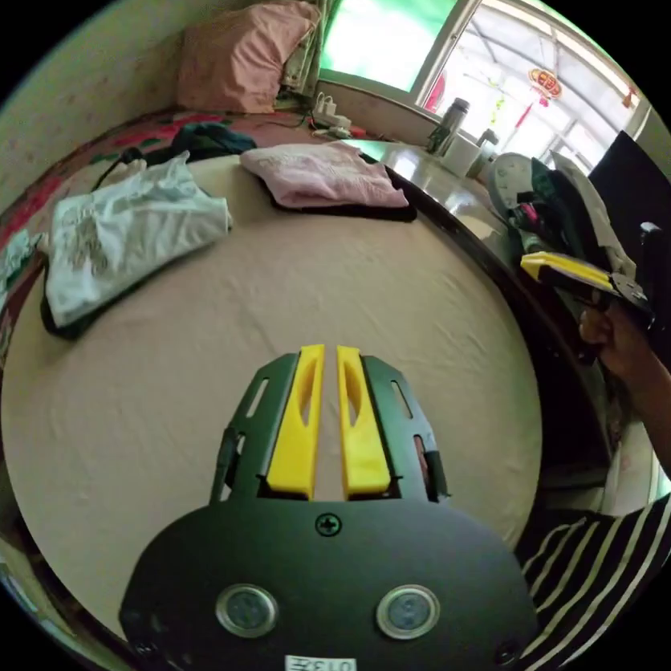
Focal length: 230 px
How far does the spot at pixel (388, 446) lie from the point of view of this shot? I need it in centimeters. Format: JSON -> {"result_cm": 7.0}
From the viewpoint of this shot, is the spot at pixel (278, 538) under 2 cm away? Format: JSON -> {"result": false}
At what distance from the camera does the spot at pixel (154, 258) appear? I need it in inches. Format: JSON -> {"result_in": 8.6}
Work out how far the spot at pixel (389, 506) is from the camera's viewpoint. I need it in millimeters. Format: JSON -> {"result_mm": 46}
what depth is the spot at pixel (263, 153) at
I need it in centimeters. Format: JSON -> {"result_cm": 38.3}
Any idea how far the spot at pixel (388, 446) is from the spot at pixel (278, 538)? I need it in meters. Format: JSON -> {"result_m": 0.046}
